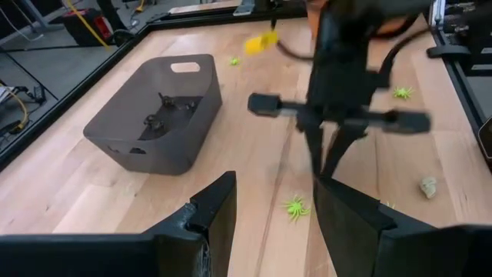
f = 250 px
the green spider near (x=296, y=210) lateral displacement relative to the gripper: 4.2 cm right
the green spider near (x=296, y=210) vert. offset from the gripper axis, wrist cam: 10.9 cm down
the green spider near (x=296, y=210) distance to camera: 27.3 cm
